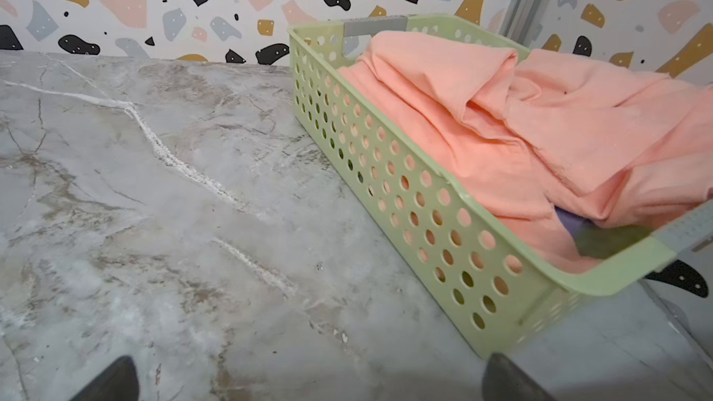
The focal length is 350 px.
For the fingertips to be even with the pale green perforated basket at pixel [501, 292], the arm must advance 6.3 cm.
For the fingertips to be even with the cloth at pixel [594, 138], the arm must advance 16.6 cm.
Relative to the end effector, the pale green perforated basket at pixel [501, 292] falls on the right.
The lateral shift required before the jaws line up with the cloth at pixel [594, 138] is 20.1 cm to the right.
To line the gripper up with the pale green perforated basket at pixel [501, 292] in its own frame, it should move 9.2 cm to the right and 3.5 cm down.
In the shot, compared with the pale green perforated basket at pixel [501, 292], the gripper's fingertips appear lower.
